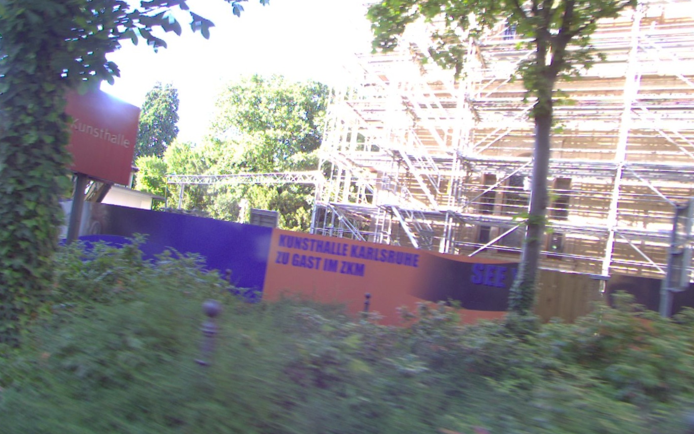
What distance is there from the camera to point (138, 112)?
9.06 metres

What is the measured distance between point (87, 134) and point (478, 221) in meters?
14.3

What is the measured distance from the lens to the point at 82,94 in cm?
491

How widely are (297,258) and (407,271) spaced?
2099 mm

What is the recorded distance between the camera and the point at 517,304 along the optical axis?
24.4 ft

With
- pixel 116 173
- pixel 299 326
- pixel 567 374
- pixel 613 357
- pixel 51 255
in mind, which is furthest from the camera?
pixel 116 173

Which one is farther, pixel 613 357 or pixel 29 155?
pixel 613 357

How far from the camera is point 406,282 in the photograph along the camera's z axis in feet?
30.1

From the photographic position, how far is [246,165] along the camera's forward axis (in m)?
44.5

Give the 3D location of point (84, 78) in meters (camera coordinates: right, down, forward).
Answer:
(-2.28, -1.15, 4.33)

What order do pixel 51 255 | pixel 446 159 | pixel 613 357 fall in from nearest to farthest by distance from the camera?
pixel 51 255 < pixel 613 357 < pixel 446 159

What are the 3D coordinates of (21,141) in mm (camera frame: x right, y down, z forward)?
(-2551, -567, 3865)

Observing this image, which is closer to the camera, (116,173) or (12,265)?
(12,265)

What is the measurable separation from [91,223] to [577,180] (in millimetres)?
16406

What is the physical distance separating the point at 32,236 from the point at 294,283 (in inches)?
227

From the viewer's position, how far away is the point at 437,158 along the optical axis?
61.7ft

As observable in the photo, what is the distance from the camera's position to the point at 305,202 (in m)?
44.3

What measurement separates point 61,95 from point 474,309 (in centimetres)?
704

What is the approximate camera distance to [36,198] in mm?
3995

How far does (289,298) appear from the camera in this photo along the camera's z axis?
7661 millimetres

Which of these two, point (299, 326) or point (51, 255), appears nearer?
point (51, 255)

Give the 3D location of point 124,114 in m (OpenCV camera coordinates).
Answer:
(-3.93, -1.73, 8.79)

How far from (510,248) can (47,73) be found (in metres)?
18.4
